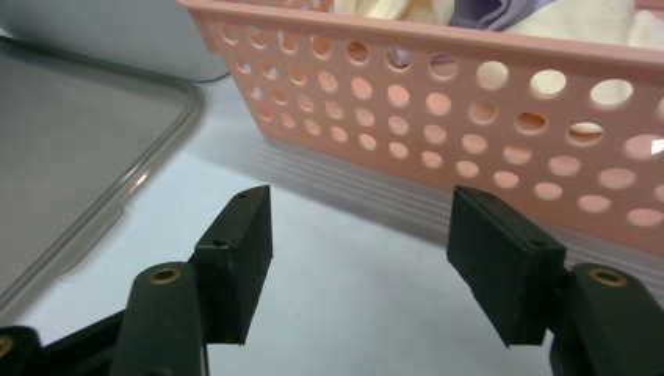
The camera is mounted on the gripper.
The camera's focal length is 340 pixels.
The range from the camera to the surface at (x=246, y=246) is 3 inches.
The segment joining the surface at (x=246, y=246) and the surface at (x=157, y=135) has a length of 7 inches.
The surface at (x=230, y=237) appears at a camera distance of 3 inches.
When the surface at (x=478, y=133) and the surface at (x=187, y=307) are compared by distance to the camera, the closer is the surface at (x=187, y=307).
